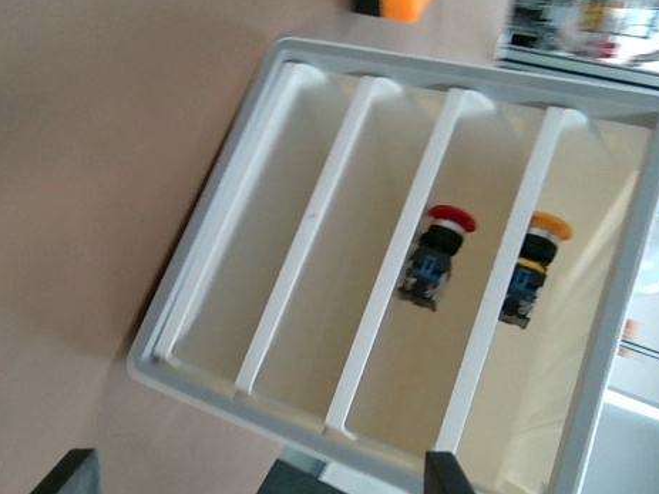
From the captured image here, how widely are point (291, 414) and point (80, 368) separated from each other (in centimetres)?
14.2

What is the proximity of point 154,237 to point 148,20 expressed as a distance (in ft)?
0.461

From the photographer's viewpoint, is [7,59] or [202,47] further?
[202,47]

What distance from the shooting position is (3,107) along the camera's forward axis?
0.817ft

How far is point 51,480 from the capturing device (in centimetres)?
12.4

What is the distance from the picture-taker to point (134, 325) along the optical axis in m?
0.391

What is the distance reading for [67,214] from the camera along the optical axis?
0.303 metres

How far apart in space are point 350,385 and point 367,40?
0.419m

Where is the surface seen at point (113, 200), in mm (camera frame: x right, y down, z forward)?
(-133, -29, 334)

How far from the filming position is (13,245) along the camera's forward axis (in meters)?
0.275

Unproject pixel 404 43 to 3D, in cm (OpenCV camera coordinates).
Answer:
(9.6, -26.3, 73.2)

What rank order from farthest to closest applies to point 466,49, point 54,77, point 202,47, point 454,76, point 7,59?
1. point 466,49
2. point 454,76
3. point 202,47
4. point 54,77
5. point 7,59

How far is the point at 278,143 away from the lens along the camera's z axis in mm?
439

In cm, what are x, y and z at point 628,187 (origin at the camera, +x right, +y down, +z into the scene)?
(20.5, -4.1, 39.2)

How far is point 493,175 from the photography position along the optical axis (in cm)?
45.5

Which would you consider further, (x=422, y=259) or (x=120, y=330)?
(x=422, y=259)

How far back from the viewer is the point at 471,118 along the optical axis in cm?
41.3

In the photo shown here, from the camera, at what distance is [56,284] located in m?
0.310

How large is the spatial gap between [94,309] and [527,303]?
0.926 feet

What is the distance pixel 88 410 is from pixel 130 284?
0.094 meters

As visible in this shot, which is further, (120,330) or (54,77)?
(120,330)

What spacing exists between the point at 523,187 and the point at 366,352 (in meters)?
0.147

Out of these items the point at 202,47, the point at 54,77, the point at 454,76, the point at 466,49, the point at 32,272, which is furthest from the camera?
the point at 466,49
